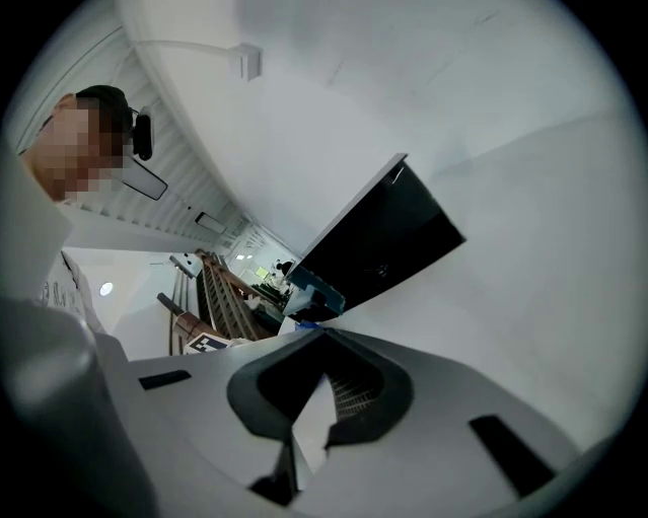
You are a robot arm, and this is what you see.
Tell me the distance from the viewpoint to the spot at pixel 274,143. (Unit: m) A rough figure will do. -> 0.52 metres
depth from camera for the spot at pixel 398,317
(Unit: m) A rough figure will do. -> 0.19 metres
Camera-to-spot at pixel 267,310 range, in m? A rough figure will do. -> 2.38 metres
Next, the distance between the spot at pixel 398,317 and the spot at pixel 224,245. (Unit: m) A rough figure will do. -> 4.85 metres
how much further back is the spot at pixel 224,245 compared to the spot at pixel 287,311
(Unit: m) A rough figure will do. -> 3.63 metres
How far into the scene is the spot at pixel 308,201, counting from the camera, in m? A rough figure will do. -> 0.82 metres
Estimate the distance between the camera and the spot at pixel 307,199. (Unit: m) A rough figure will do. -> 0.81 metres
